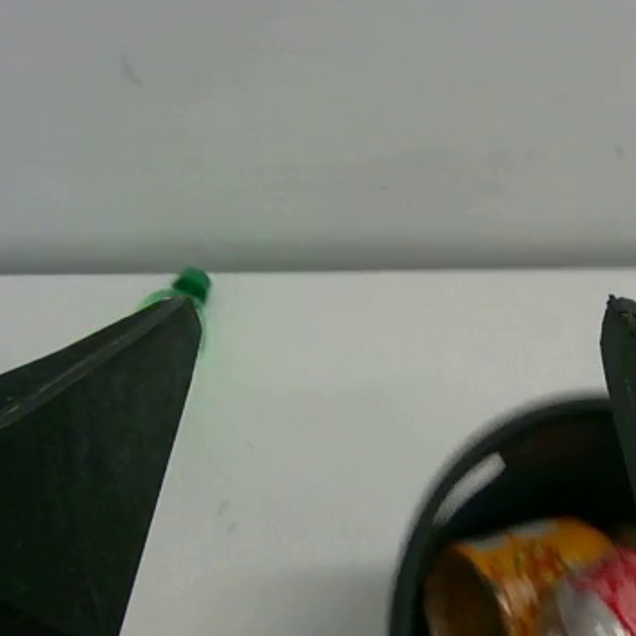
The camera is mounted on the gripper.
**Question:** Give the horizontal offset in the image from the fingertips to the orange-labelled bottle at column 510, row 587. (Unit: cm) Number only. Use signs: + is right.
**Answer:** +4.2

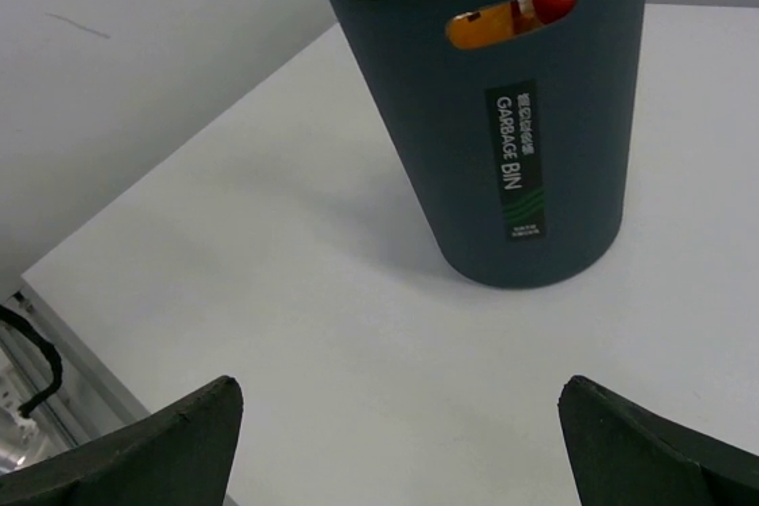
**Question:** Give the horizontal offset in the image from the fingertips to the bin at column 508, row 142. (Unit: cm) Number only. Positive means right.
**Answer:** +6.0

